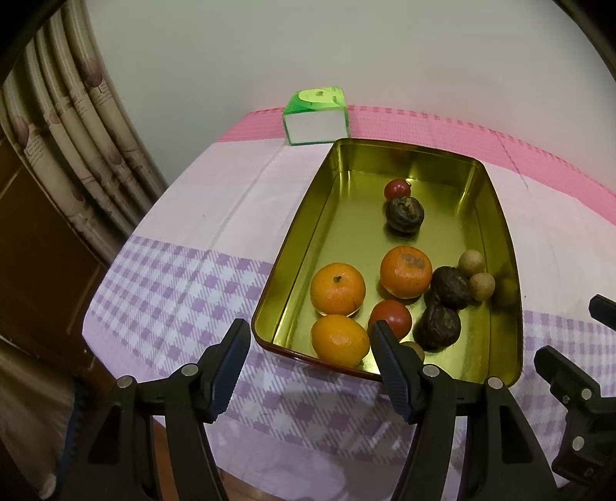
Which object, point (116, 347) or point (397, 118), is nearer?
point (116, 347)

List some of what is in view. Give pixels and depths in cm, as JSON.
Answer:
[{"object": "gold-lined tin", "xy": [303, 215], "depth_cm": 19.4}]

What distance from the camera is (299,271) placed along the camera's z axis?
0.208 meters

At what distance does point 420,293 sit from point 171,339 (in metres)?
0.223

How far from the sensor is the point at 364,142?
24.6 cm

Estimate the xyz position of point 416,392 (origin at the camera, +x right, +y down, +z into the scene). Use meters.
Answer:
(0.036, 0.044, 0.065)

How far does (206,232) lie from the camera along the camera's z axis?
0.862 ft

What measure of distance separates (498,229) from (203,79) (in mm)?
686

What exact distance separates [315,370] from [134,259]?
0.277 m

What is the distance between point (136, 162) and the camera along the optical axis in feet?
2.260

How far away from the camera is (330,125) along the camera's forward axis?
12.40 inches

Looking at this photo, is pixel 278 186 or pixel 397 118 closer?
pixel 278 186

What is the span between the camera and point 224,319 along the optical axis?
0.195m

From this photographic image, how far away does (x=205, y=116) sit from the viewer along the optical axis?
21.43 inches

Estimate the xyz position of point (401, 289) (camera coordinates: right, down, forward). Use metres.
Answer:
(0.068, 0.021, 0.164)

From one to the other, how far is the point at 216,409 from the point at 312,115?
1.170 feet

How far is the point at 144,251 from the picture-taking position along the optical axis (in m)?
0.266

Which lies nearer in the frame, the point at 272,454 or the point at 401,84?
the point at 272,454
